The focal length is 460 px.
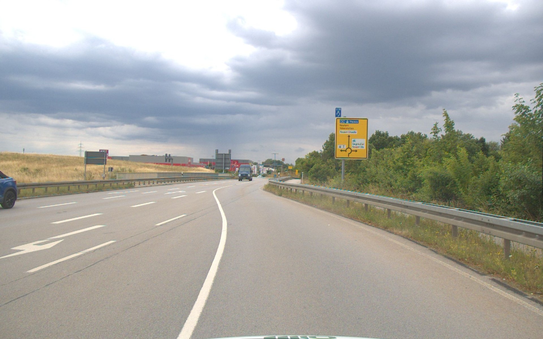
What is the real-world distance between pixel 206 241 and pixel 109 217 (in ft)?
20.5

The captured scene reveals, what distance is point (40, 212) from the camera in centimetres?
1705

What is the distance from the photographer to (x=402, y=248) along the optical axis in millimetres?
9058

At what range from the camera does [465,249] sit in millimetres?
8131

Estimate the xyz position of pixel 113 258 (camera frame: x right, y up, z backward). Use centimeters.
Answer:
(-285, -153, -802)

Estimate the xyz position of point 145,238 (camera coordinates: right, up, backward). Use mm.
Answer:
(-2915, -1536, -10194)

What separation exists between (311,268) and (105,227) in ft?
23.8

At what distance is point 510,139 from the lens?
57.7 feet

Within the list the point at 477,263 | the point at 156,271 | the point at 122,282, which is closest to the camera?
the point at 122,282

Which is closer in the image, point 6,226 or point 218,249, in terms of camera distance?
point 218,249

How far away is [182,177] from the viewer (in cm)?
5744

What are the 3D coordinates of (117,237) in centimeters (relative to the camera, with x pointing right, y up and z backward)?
(-362, -155, -1044)

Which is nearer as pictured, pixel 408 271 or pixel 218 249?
pixel 408 271

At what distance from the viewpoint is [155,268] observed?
23.2 ft

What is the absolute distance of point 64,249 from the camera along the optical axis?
350 inches

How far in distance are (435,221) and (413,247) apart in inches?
133

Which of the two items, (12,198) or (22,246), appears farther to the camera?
(12,198)

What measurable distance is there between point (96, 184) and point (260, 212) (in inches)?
821

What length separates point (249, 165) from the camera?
7607 centimetres

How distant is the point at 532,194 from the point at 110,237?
468 inches

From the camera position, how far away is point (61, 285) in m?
6.09

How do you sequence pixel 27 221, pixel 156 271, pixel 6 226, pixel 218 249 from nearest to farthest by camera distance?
pixel 156 271 < pixel 218 249 < pixel 6 226 < pixel 27 221

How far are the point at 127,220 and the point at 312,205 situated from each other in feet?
28.3
